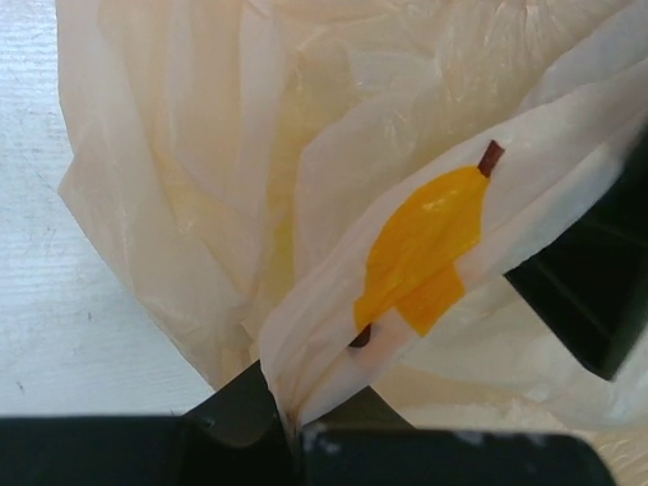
- How much distance separates the camera from pixel <120, 137>?
- 23.4 cm.
- Seen from the camera, which is farther off, pixel <504, 68> or pixel <630, 174>?
- Pixel <504, 68>.
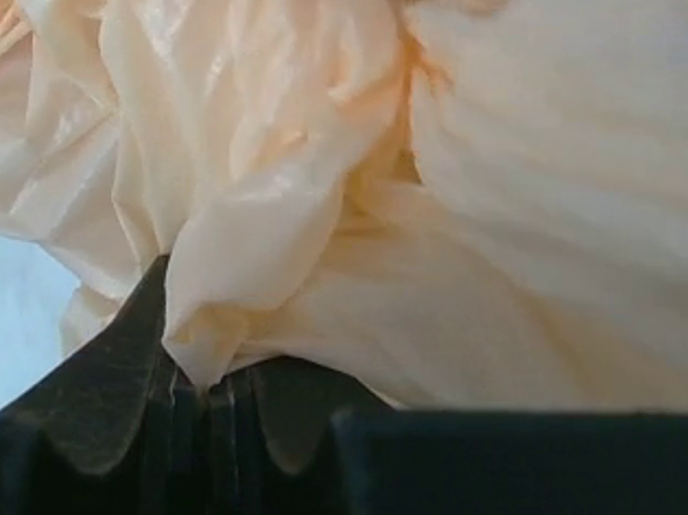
- How much distance separates the camera from pixel <638, 435>?
- 3.6 cm.
- Seen from the camera, which is farther off, pixel <169, 376> or pixel <376, 468>?
- Pixel <169, 376>.
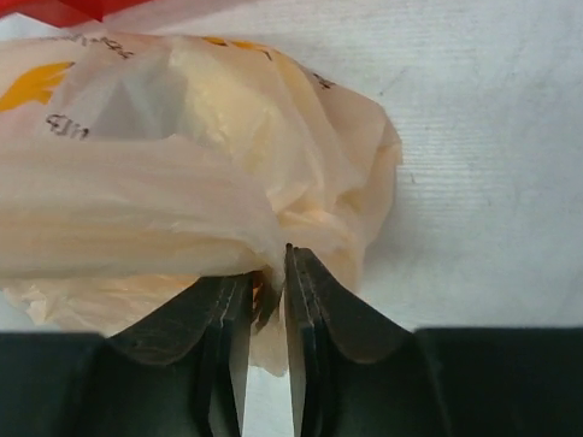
- How much distance separates the camera from pixel <472, 169>?
- 28.0 cm.
- Seen from the camera, which is farther off, pixel <268, 403> or pixel <501, 390>?
- Pixel <268, 403>.
